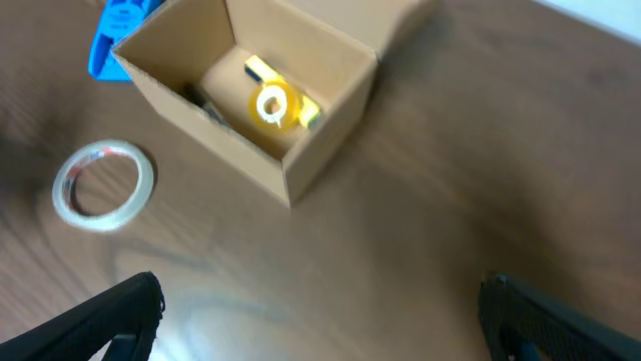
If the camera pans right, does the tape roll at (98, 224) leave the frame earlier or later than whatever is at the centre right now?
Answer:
earlier
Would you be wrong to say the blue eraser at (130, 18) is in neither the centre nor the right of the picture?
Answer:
no
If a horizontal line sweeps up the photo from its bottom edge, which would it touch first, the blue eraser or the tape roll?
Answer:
the tape roll
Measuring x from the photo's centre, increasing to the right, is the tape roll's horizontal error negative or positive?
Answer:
negative
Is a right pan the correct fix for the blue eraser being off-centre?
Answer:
no
